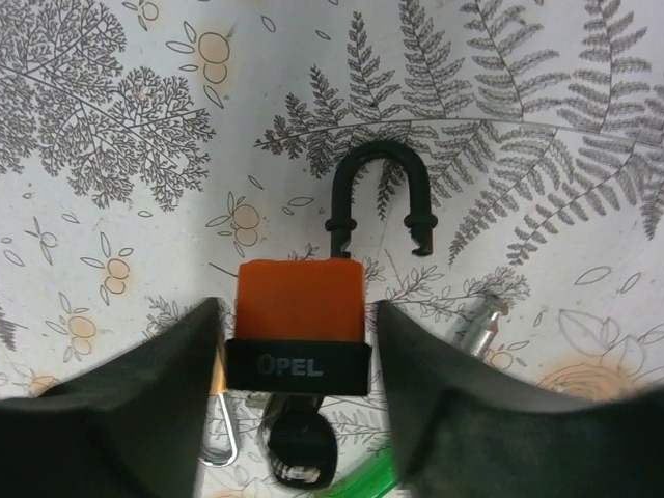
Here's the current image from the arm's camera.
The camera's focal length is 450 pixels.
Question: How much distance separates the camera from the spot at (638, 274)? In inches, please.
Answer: 6.6 in

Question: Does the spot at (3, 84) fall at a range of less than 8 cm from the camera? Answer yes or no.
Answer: no

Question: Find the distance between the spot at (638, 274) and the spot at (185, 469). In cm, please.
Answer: 16.4 cm

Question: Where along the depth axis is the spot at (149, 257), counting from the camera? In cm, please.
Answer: 17.8 cm

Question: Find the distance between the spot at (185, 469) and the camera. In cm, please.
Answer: 10.2 cm

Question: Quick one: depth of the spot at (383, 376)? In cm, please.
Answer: 13.5 cm

